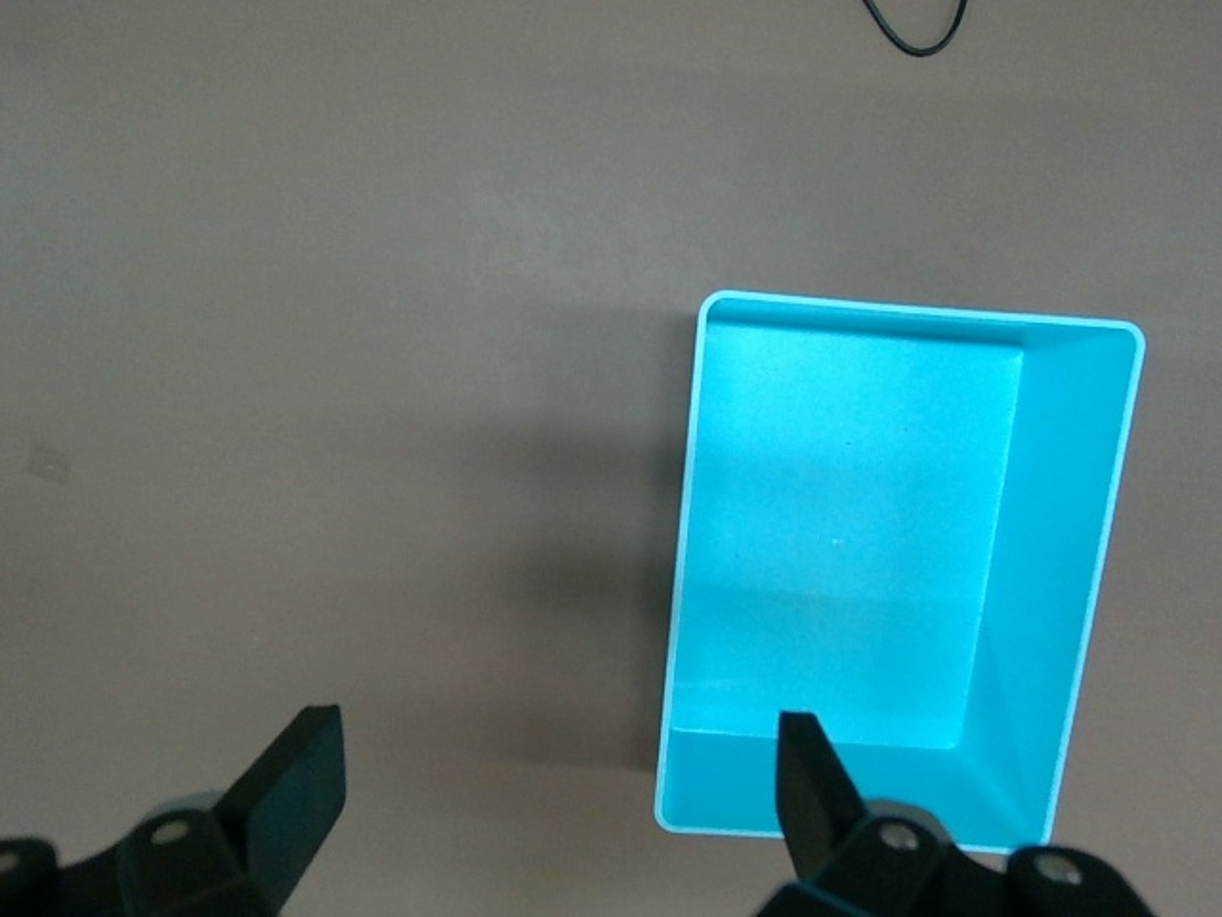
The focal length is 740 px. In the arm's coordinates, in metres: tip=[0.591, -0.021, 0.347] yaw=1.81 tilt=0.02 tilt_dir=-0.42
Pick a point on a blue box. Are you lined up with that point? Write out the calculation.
Blue box: pixel (1075, 554)
Where the gripper would land: (602, 479)
Gap right in the picture ≈ 0.281 m
Gap up in the picture ≈ -0.035 m
Picture right, in the arm's axes = (cos(yaw), sin(yaw)) = (cos(1.81), sin(1.81)) = (-0.237, 0.972)
Picture up, in the arm's axes = (-sin(yaw), cos(yaw)) = (-0.972, -0.237)
Move = gap right × picture right + gap up × picture up = 0.281 × (-0.237, 0.972) + (-0.035) × (-0.972, -0.237) = (-0.033, 0.281) m
Target = tip + move = (0.591, -0.021) + (-0.033, 0.281) = (0.558, 0.260) m
Length of the move = √((-0.033)² + 0.281²) = 0.283 m
Lined up (within 0.02 m)? 0.283 ≥ 0.02, so no
